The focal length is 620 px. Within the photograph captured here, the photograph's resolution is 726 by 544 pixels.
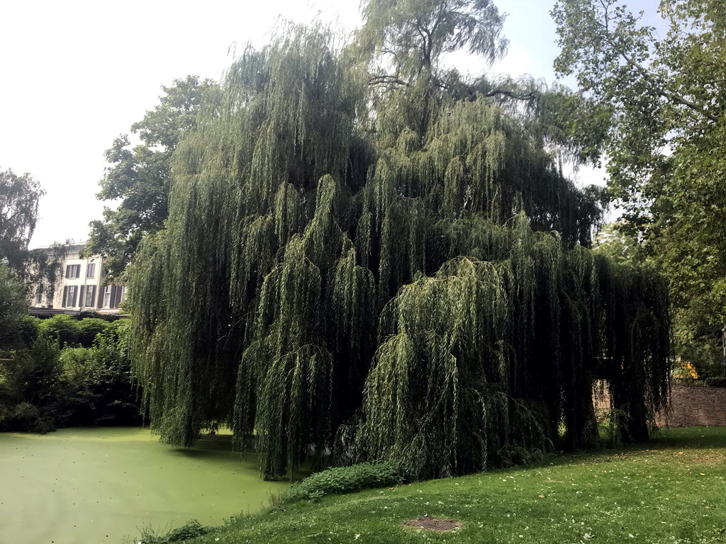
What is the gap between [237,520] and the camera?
896cm

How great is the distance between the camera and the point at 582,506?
8.10 metres

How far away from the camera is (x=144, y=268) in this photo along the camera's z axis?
52.1 feet

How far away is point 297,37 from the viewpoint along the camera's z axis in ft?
51.2

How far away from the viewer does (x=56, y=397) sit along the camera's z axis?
70.6 ft

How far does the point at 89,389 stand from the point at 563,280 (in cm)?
1672

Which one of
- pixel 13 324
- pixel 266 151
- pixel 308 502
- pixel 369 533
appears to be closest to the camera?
pixel 369 533

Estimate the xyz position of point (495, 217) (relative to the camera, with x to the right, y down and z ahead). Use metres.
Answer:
(3.39, -1.39, 15.99)

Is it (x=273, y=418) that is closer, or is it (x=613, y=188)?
(x=273, y=418)

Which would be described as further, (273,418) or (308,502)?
(273,418)

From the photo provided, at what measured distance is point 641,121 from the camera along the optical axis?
646 inches

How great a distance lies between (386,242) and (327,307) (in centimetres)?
199

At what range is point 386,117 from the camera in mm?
18266

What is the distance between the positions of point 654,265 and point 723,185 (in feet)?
16.9

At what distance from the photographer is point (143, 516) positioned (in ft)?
33.3

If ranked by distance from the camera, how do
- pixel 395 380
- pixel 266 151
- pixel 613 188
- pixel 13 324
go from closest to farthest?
pixel 395 380, pixel 266 151, pixel 613 188, pixel 13 324

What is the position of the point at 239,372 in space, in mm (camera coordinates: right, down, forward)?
(-2658, 2167, 13461)

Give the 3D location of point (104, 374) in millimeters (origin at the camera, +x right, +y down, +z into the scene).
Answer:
(-9365, 3713, 22578)

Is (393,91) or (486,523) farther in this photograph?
(393,91)

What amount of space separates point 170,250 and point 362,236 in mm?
4832

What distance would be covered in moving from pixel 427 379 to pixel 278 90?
7850mm

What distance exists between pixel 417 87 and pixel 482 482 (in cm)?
1239

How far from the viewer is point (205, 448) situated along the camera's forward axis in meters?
17.2
